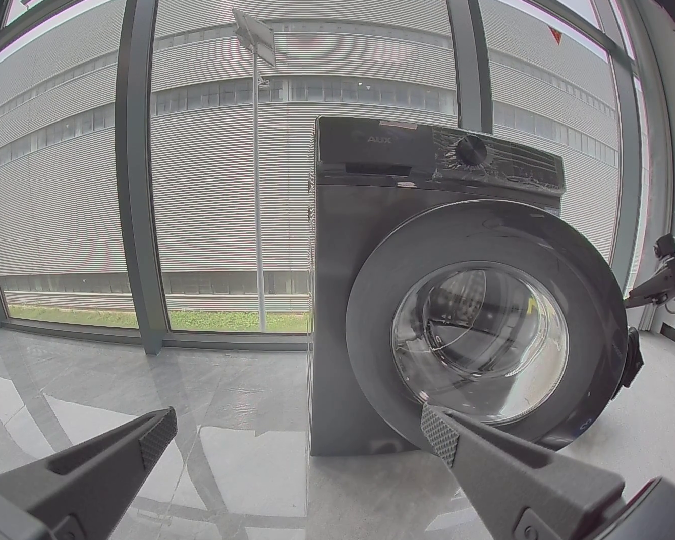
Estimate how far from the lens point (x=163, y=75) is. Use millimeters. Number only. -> 842
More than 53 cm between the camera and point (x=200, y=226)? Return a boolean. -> true
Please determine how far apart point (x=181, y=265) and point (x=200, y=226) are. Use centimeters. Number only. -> 21.5
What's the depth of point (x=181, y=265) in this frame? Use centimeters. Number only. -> 108.2
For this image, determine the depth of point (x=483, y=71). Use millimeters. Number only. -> 896
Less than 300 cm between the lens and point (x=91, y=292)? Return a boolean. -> true
